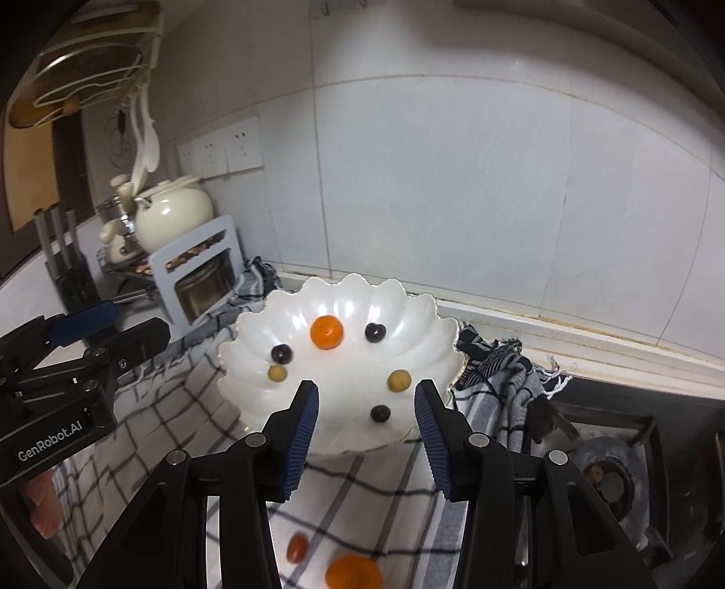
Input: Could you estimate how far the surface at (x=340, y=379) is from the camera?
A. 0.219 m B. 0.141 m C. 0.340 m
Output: C
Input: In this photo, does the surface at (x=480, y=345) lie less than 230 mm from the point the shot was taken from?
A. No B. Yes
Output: A
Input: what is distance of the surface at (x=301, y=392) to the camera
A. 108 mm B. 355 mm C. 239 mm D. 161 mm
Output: A
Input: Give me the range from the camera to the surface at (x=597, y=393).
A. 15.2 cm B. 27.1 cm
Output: B
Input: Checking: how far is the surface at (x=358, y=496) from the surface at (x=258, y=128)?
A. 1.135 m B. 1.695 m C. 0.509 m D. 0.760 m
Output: C
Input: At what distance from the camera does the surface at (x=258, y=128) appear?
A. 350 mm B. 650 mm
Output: A
